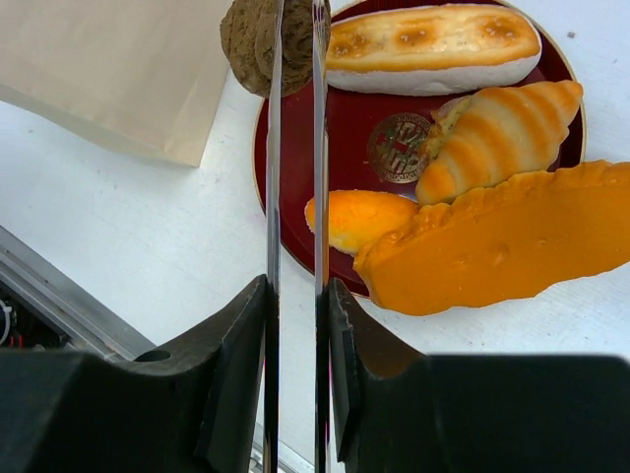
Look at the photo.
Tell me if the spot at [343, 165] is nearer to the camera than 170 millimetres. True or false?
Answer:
False
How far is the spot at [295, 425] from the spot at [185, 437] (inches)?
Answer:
approx 14.8 inches
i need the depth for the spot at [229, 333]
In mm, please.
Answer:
The camera is 89 millimetres from the spot at [229, 333].
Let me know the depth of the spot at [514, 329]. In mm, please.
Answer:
346 millimetres from the camera.
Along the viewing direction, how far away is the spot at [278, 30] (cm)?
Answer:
Looks like 13.6 centimetres.
